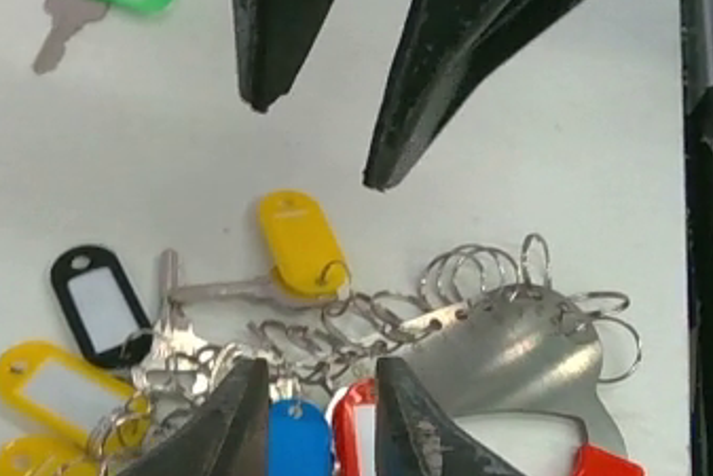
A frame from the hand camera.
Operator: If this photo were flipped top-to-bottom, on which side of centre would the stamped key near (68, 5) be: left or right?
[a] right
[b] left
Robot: b
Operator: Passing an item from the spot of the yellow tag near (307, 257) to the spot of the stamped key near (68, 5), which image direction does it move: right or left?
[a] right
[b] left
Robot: b
